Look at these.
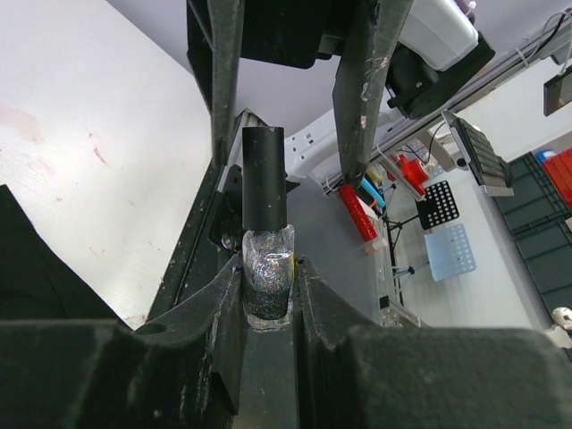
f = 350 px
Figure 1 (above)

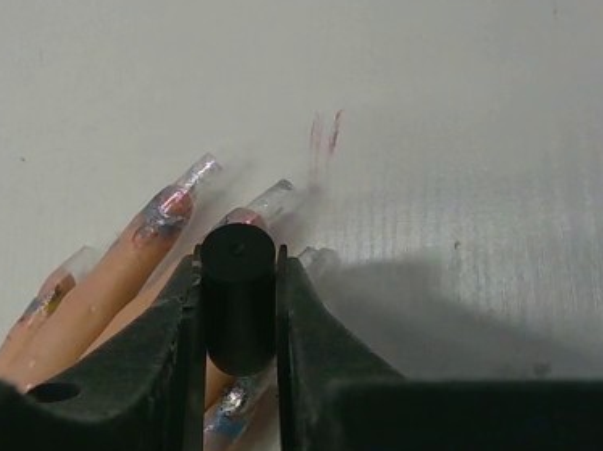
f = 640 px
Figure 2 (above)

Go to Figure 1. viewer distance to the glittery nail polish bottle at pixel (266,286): 0.110 meters
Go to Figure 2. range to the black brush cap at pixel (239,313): 0.123 meters
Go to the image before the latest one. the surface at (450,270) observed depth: 2.452 meters
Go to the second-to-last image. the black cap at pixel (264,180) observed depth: 0.119 meters
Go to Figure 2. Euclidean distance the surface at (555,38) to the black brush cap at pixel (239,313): 0.094 meters
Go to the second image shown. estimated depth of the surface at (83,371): 0.085 meters
